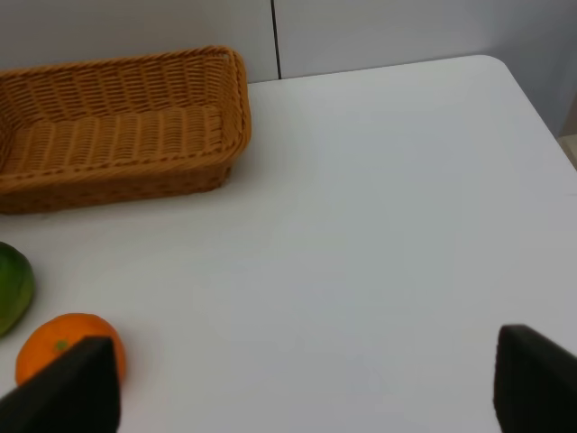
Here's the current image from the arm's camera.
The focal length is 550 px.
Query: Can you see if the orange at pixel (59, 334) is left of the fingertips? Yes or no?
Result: Yes
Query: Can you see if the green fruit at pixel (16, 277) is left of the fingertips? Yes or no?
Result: Yes
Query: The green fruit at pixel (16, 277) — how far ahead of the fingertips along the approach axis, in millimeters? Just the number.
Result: 288
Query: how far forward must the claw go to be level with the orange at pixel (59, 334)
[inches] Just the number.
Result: 8.7
